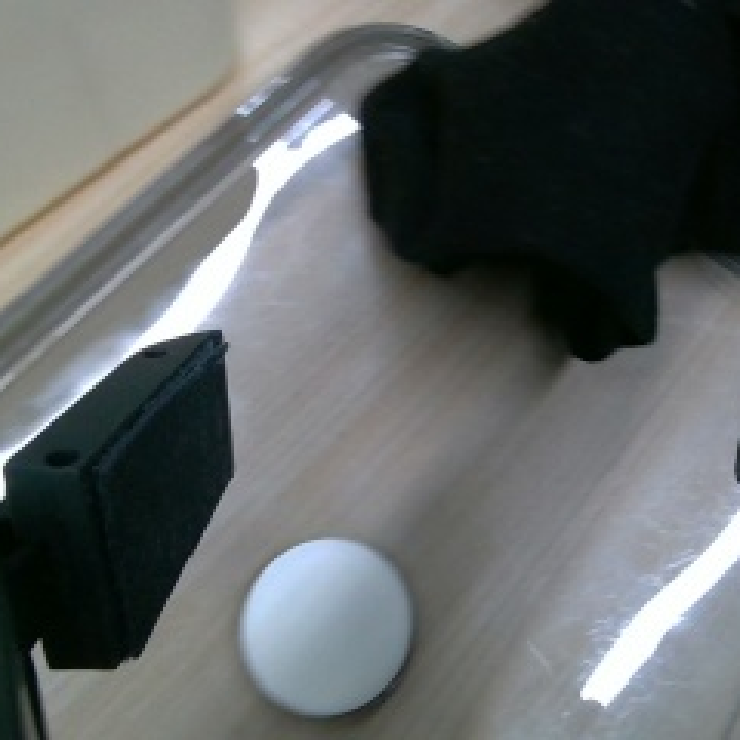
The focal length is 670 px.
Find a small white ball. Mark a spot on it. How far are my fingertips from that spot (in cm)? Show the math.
Where the fingertips would meet: at (500, 382), depth ≈ 11.2 cm
Small white ball: at (328, 627), depth ≈ 14.1 cm
Ahead = object depth - fingertip depth = 14.1 - 11.2 = 2.9 cm
Right of the fingertips ≈ -3.4 cm
Down from the fingertips ≈ 5.2 cm
Distance = sqrt(ahead^2 + right^2 + down^2) = sqrt(2.9^2 + (-3.4)^2 + 5.2^2) = 6.9 cm
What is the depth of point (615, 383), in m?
0.18
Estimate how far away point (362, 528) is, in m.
0.15
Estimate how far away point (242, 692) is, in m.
0.14
